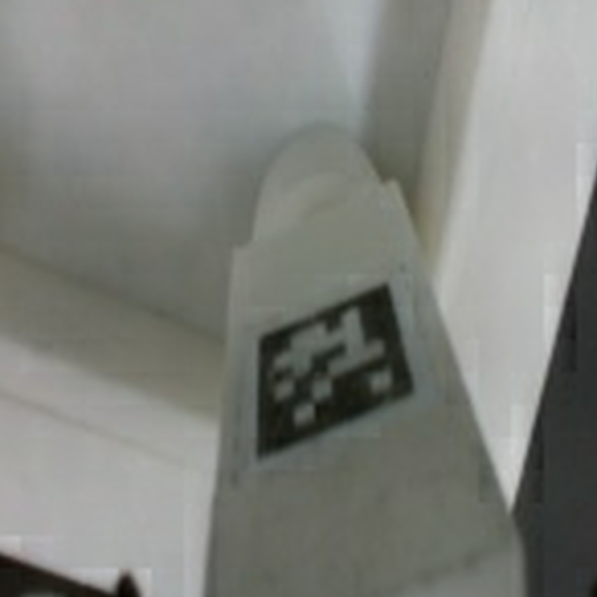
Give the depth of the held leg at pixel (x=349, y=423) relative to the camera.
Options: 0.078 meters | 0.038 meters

0.078 meters

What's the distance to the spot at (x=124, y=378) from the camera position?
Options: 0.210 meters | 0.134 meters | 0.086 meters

0.134 meters

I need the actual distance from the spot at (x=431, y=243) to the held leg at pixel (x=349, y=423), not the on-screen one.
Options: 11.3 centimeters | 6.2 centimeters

6.2 centimeters

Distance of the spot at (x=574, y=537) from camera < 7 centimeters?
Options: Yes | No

No

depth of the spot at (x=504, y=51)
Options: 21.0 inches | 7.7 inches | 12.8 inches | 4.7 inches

4.7 inches

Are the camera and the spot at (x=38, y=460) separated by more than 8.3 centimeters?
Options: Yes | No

Yes

